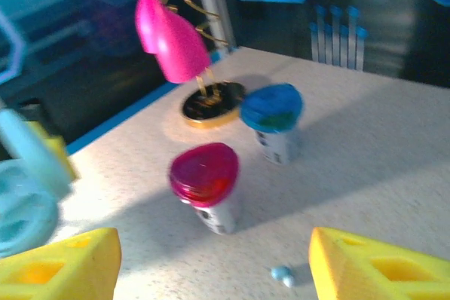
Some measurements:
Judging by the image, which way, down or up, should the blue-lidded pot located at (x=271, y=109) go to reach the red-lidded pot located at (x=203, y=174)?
Down.
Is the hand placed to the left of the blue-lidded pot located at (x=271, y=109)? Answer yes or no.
Yes.
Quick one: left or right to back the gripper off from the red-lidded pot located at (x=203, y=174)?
Right.
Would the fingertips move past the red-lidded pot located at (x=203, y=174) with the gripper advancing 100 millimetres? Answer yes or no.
No.
